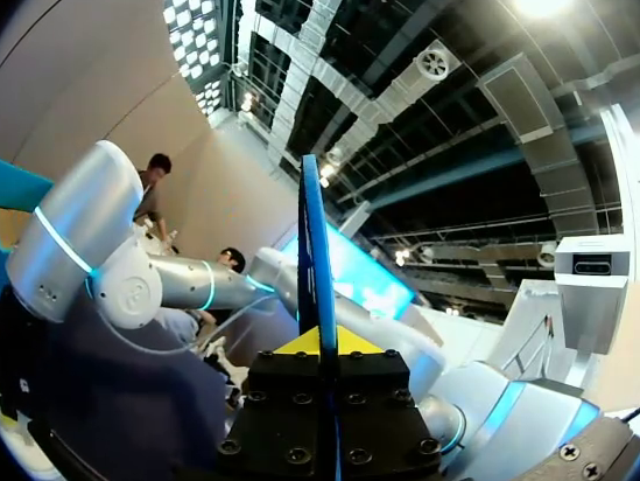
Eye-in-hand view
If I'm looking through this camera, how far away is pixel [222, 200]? About 85.1in
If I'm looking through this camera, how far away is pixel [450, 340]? About 96.5in
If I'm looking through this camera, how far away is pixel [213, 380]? About 30.8in
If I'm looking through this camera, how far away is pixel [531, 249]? About 164.5in
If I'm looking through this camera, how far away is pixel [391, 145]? About 208.7in
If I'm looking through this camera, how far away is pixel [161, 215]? About 79.0in
